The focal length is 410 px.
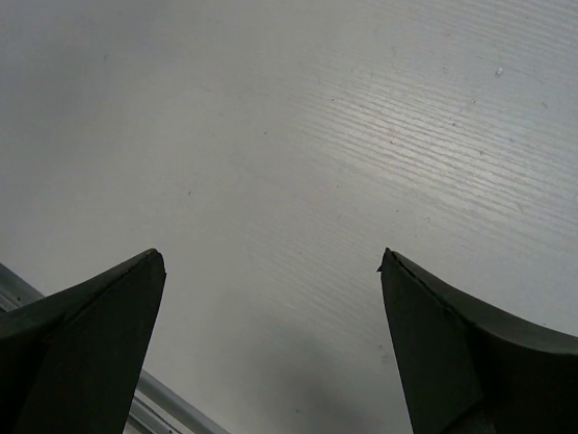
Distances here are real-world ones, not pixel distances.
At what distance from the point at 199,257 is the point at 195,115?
106mm

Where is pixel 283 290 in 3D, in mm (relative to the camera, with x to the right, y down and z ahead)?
(-4, 49, 271)

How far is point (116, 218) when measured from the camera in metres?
0.32

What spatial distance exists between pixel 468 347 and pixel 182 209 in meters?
0.25

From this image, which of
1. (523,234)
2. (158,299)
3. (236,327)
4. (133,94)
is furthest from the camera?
(133,94)

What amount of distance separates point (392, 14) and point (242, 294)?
0.688 ft

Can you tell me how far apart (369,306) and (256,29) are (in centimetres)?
20.8

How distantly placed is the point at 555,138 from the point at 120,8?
0.34 meters

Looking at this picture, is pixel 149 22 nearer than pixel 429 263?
No

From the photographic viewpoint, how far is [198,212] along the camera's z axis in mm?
296

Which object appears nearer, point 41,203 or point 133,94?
point 133,94

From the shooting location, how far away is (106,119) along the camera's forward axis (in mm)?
330

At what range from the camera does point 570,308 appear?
217 millimetres

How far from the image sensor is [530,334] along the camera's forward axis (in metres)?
0.07

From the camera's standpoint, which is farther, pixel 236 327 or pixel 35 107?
pixel 35 107

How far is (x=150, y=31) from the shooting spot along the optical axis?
32.2 cm

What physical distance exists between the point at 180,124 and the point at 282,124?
0.08m

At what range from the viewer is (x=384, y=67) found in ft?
0.85

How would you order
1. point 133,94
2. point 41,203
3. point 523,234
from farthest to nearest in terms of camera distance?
point 41,203, point 133,94, point 523,234

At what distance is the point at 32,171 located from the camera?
13.90 inches

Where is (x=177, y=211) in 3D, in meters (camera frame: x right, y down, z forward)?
(-0.083, -0.004, 0.302)

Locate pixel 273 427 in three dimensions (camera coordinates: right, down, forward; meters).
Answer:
(-0.010, 0.138, 0.266)

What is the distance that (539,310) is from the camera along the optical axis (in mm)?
222
